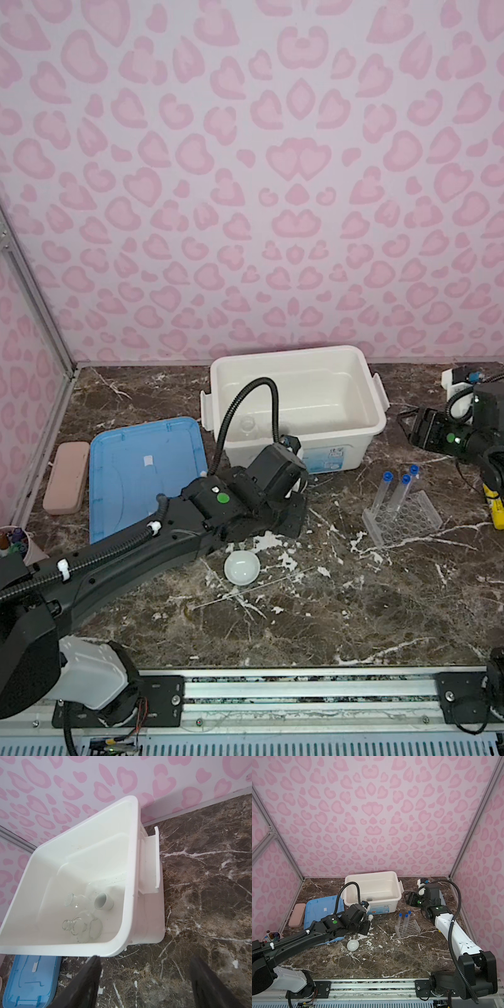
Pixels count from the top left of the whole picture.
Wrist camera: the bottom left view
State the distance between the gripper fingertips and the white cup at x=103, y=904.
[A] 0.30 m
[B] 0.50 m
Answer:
A
